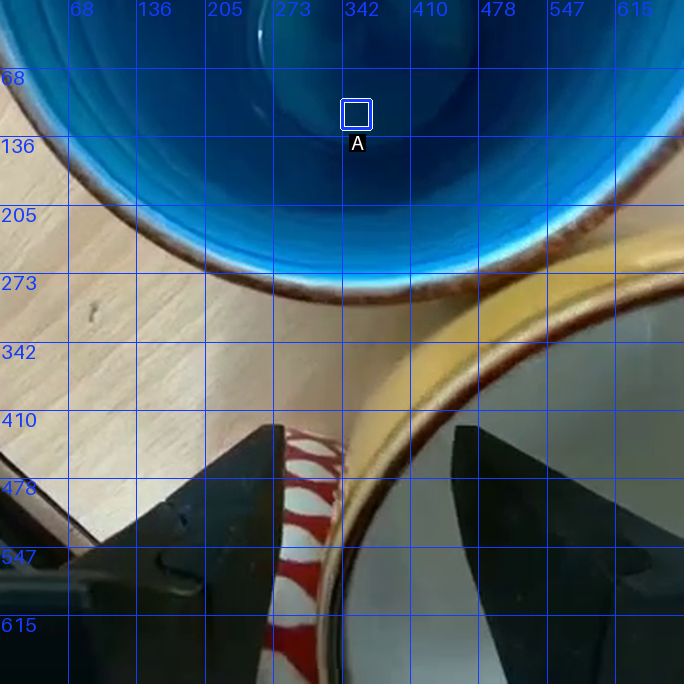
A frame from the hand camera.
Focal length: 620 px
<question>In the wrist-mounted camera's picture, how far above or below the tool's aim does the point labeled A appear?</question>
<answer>up by 5.8 centimeters</answer>
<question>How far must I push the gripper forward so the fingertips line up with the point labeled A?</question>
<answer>7.6 centimeters</answer>
